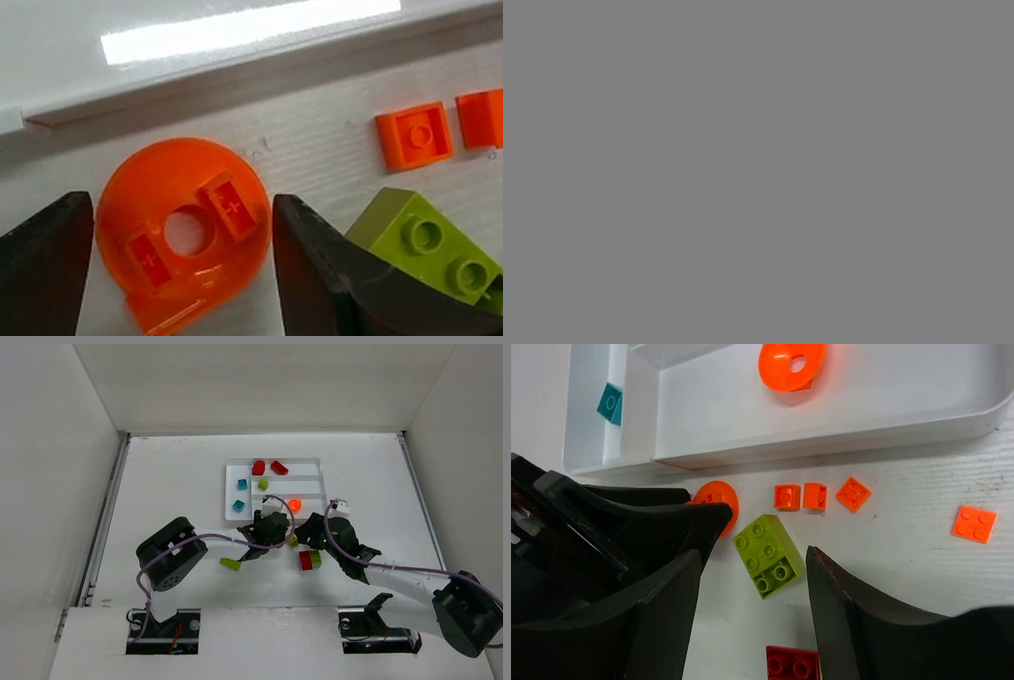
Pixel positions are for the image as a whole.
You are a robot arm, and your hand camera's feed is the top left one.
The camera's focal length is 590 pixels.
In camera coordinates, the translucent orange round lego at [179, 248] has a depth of 15.3 centimeters.
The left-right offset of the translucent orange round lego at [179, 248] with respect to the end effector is 0.3 centimeters left.
